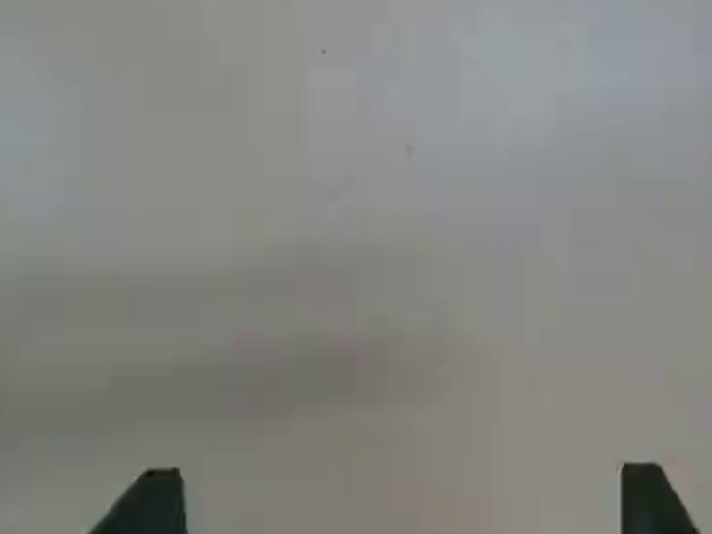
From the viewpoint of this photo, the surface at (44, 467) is 25.4 inches away.
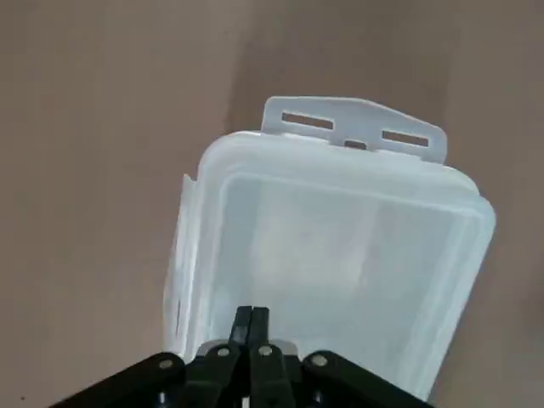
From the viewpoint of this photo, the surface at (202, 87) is 10.1 inches away.
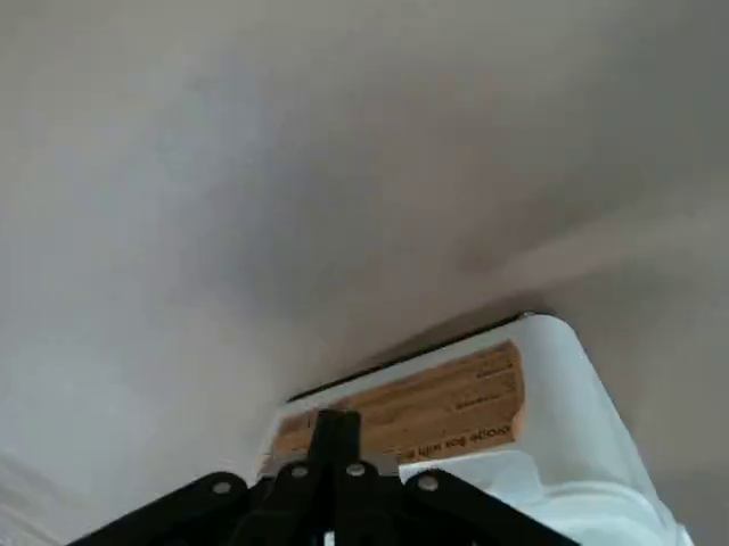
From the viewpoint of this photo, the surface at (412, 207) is 8.4 inches away.
